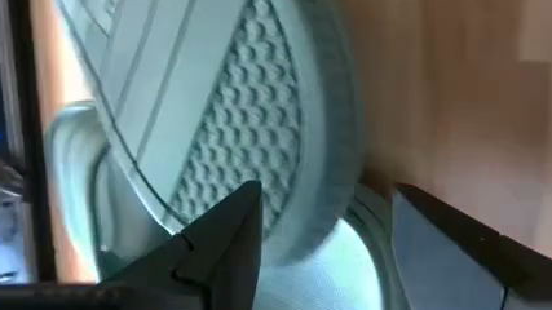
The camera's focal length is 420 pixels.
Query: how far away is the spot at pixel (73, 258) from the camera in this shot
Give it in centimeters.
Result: 37.6 centimeters or so.
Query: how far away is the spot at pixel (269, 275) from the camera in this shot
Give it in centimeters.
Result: 20.3 centimeters or so.
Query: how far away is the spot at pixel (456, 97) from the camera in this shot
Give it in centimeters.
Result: 15.3 centimeters or so.
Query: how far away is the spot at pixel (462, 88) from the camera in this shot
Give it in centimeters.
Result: 15.1 centimeters or so.
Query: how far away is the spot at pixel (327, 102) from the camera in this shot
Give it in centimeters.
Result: 11.1 centimeters or so.
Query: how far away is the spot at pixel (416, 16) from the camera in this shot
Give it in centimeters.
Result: 15.6 centimeters or so.
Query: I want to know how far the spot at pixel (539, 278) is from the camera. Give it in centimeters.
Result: Roughly 5.9 centimeters from the viewpoint.
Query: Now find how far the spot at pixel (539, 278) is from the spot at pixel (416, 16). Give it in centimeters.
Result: The distance is about 12.1 centimeters.
